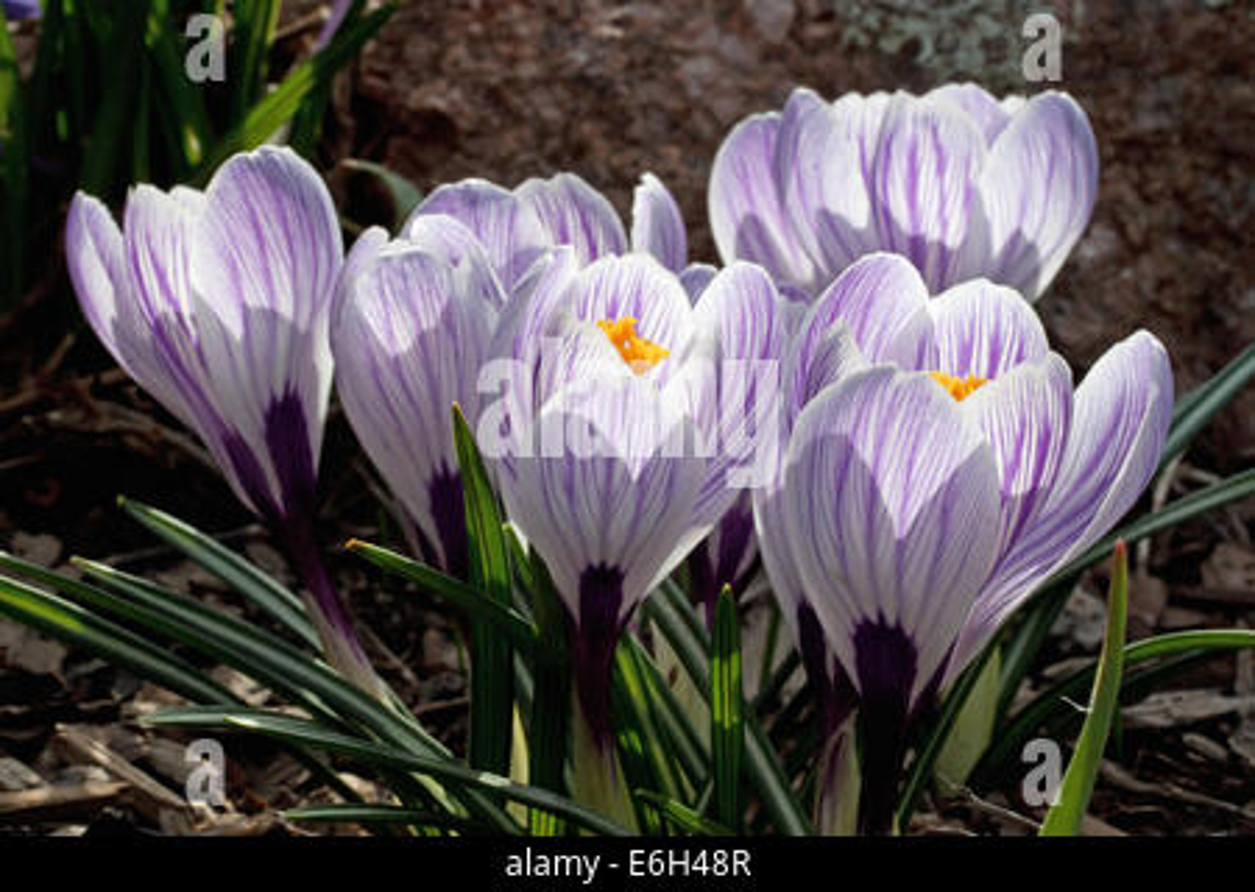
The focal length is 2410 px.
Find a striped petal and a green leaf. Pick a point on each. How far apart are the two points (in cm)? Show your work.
Striped petal: pixel (269, 308), depth ≈ 28.6 cm
Green leaf: pixel (383, 759), depth ≈ 28.1 cm
Difference in the image plane ≈ 5.5 cm
Depth difference = 28.6 - 28.1 = 0.5 cm
Straight-line distance = sqrt(difference in the image plane^2 + depth difference^2) = sqrt(5.5^2 + 0.5^2) = 5.5 cm
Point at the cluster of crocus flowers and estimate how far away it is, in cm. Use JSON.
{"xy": [679, 377], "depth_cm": 25.8}
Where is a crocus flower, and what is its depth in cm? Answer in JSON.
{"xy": [935, 483], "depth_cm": 25.0}
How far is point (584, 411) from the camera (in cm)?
25.5
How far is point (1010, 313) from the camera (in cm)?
27.0
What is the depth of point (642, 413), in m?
0.256
